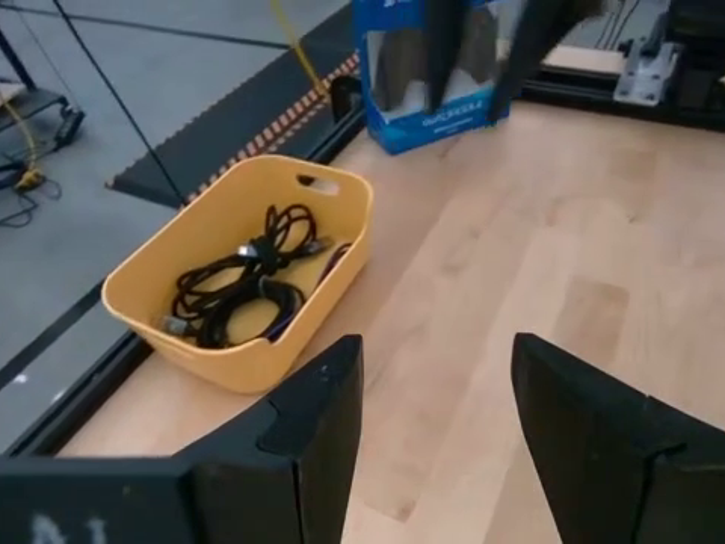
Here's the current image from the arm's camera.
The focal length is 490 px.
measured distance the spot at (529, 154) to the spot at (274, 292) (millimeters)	332
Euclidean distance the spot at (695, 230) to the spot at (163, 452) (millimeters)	494
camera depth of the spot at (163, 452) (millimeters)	361
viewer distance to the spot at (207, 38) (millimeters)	3124
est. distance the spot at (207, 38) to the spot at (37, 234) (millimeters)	1754
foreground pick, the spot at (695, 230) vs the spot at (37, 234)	spot at (695, 230)
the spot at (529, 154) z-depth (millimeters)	551
